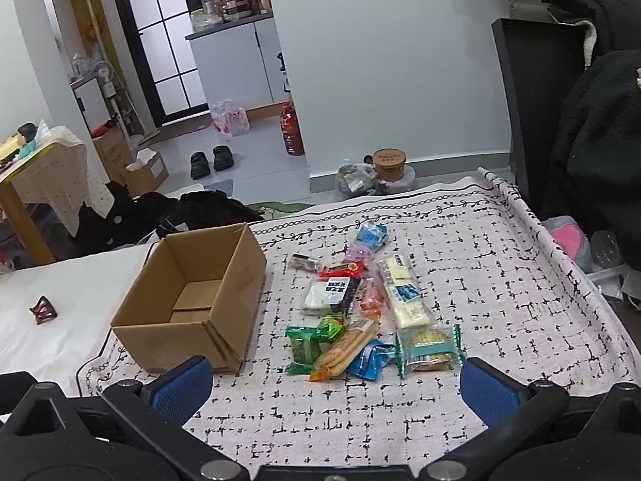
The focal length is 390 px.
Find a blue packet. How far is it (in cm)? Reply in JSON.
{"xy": [367, 359], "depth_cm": 41.1}
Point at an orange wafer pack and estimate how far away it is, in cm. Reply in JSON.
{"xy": [342, 346], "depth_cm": 41.5}
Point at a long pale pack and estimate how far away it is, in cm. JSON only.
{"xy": [404, 289], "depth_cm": 47.2}
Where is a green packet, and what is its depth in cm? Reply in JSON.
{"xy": [308, 338], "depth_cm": 43.4}
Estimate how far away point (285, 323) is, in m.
0.510
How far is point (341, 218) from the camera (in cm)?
66.1
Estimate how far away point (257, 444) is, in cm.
36.7
